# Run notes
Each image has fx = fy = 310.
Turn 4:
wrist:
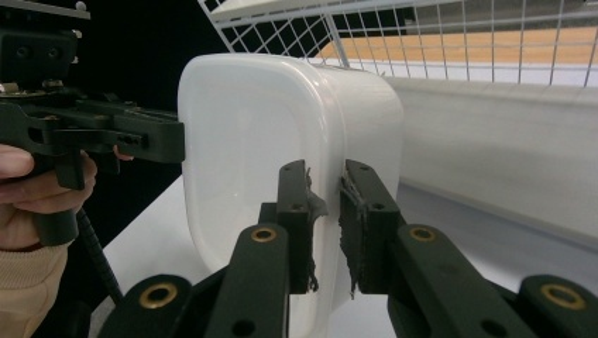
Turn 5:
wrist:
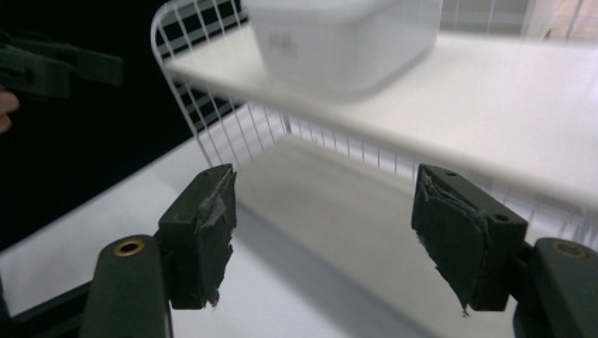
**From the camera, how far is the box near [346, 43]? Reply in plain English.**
It's about 20.4 cm away.

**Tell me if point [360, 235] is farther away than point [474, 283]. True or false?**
true

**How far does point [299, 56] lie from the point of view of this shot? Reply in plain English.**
Roughly 23.5 cm.

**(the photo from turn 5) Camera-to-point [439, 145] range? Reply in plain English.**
17.7 cm.

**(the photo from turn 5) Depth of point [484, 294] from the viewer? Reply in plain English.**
Estimated at 7.2 cm.

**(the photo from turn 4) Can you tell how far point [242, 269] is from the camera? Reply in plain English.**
Depth: 5.6 cm.

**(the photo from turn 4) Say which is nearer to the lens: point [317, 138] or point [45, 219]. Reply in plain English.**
It's point [317, 138].

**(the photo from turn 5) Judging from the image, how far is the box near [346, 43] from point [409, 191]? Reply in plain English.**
Best guess: 22.8 cm.

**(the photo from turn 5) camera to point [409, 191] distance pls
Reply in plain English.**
I'd say 37.4 cm.

